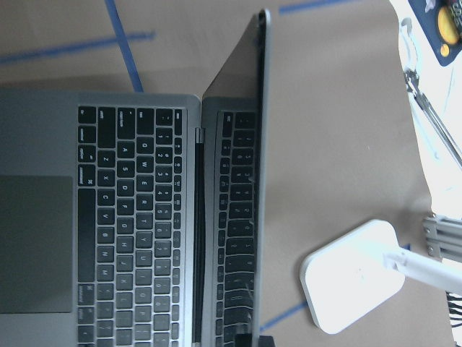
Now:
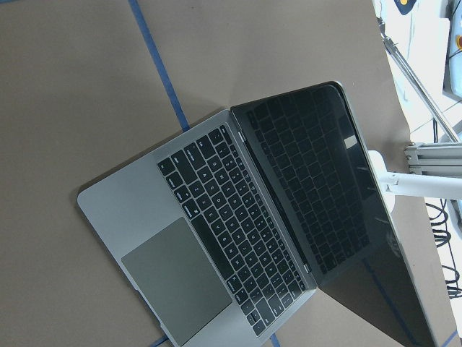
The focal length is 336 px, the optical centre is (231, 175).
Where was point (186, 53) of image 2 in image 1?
hidden
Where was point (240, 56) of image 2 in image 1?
hidden
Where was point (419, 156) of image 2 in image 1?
[438, 231]
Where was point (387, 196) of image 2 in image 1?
[394, 275]
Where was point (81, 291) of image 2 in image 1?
out of view
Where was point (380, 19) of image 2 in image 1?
[413, 72]
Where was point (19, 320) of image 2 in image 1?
out of view
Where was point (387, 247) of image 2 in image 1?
out of view
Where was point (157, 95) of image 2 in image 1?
hidden
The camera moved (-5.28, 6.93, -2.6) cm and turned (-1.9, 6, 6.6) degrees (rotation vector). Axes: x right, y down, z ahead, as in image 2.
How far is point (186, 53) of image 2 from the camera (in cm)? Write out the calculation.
In image 1: hidden, so can't triangulate
Estimated depth ≈ 41.0 cm
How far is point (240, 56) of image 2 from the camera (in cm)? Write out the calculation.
In image 1: hidden, so can't triangulate
Estimated depth ≈ 44.7 cm
